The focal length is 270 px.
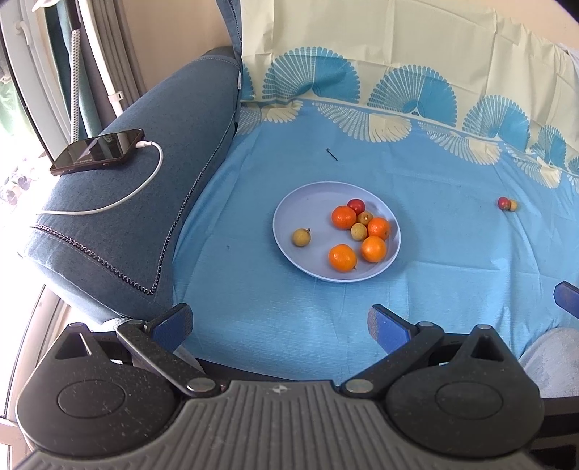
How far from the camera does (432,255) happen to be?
0.382 meters

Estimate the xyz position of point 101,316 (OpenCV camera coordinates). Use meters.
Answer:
(-0.233, 0.095, 0.280)

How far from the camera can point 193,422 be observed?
0.145 ft

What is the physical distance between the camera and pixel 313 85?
0.606 metres

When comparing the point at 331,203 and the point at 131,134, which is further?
the point at 331,203

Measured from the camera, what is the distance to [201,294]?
14.02 inches

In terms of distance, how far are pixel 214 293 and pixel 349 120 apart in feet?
1.655

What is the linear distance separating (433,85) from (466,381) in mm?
771

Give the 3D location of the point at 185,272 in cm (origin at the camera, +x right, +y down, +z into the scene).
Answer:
(-14.3, 4.4, 37.7)

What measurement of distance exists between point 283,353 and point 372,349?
0.363 feet

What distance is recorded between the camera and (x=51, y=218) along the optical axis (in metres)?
0.234

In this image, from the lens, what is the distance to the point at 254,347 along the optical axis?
0.314 meters

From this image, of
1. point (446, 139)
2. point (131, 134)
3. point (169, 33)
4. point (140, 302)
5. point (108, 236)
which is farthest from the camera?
point (169, 33)

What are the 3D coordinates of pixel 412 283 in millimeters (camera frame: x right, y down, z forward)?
(187, 59, 354)

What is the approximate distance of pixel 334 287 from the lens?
0.359 meters

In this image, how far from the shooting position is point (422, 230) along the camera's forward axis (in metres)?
0.414

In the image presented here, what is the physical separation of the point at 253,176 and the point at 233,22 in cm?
48.2

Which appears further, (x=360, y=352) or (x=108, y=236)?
(x=360, y=352)

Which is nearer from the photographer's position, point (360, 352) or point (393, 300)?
point (360, 352)

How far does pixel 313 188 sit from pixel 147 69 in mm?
878

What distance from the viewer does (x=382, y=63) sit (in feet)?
1.778

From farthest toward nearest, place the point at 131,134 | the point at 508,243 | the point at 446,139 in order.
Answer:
1. the point at 446,139
2. the point at 508,243
3. the point at 131,134

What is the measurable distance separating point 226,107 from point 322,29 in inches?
12.49
